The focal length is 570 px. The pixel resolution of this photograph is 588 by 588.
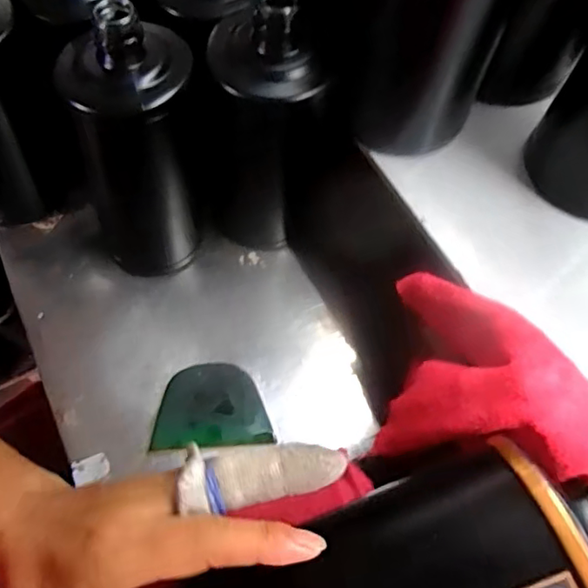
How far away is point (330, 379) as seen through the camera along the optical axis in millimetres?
416

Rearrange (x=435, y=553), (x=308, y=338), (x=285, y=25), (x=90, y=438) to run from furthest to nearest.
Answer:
(x=308, y=338)
(x=90, y=438)
(x=285, y=25)
(x=435, y=553)

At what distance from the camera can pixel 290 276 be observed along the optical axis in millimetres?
451

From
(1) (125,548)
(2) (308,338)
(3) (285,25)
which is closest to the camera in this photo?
(1) (125,548)

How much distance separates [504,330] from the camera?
0.295 meters

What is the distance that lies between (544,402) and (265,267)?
23.4 cm

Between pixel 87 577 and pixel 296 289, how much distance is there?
0.866ft

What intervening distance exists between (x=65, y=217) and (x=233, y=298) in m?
0.157

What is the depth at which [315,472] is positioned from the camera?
23.6cm

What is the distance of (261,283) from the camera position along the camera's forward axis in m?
0.445

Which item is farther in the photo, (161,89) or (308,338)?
(308,338)

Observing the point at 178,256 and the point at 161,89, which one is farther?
the point at 178,256

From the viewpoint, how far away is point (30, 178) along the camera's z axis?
418 millimetres

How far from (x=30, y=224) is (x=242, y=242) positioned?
176mm

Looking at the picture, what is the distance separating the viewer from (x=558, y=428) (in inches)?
10.45

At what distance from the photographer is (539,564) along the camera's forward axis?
233 millimetres

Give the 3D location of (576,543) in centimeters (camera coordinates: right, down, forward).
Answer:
(10.3, 9.2, 23.4)

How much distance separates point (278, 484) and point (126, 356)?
204 millimetres

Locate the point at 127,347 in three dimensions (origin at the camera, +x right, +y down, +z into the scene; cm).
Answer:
(-12.2, 3.9, 40.5)

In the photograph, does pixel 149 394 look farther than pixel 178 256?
No

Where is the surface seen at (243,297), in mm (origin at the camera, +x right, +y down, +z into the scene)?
(-40, 2, 437)

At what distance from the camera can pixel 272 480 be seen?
0.766 feet

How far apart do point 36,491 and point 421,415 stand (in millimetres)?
200
